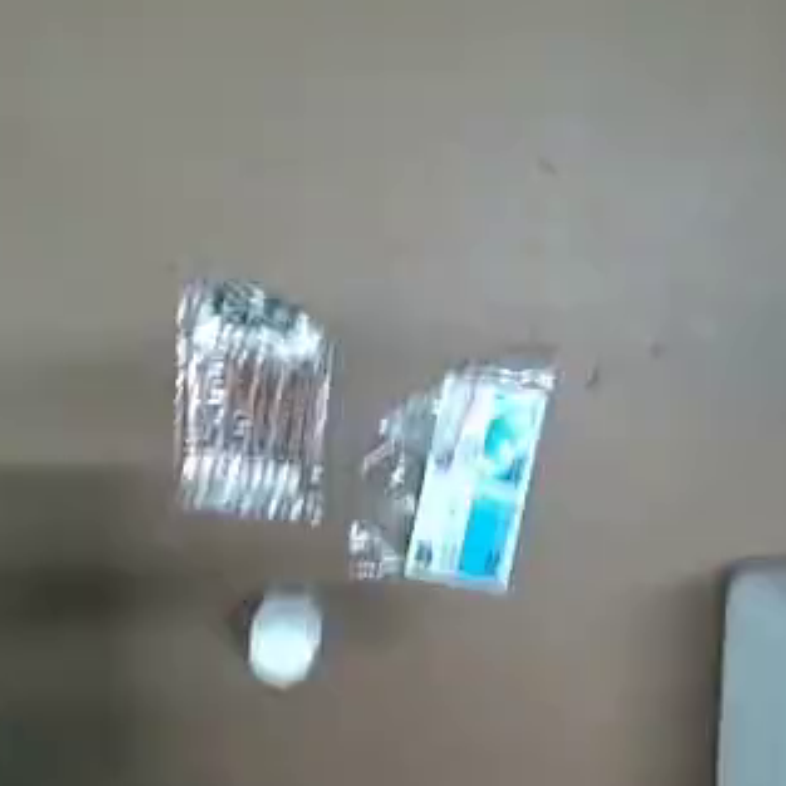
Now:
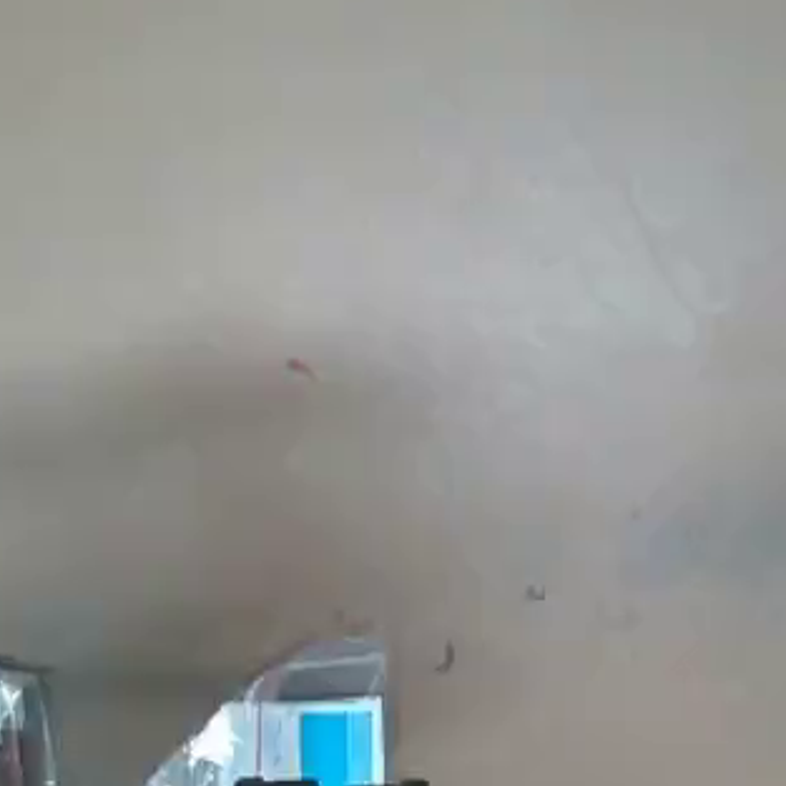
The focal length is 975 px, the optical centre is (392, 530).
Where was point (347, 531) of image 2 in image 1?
[553, 280]
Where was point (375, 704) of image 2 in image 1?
[542, 397]
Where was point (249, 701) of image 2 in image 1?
[465, 377]
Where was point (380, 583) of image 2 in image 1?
[565, 320]
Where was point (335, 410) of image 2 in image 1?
[565, 201]
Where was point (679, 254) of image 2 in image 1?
out of view
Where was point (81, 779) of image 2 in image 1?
[344, 404]
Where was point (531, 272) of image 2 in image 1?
[707, 142]
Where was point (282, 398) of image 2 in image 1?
[535, 185]
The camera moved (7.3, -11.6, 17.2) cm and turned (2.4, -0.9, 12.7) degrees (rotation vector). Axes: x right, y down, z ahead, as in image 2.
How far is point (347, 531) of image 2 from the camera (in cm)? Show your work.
Match in image 1: (553, 280)
Lens distortion: small
Corrected for the turn = (553, 280) rotated by (-2.4, 0.9, -12.7) degrees = (513, 292)
Disparity in y = 292 - 531 = -239 px
Pixels from centre = 292 - 530 = -238 px
Depth = (focal length * move down - pixels from centre * move ahead) / disparity = (975 * (-11.6) - (-238) * 17.2) / (-239) = (-11310 - (-4093.6)) / (-239) = -7216.4 / (-239) = 30.2 cm
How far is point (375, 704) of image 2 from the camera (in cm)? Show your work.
Match in image 1: (542, 397)
Lens distortion: small
Corrected for the turn = (542, 397) rotated by (-2.4, 0.9, -12.7) degrees = (528, 407)
Disparity in y = 407 - 704 = -297 px
Pixels from centre = 407 - 530 = -123 px
Depth = (focal length * move down - pixels from centre * move ahead) / disparity = (975 * (-11.6) - (-123) * 17.2) / (-297) = (-11310 - (-2115.6)) / (-297) = -9194.4 / (-297) = 31.0 cm
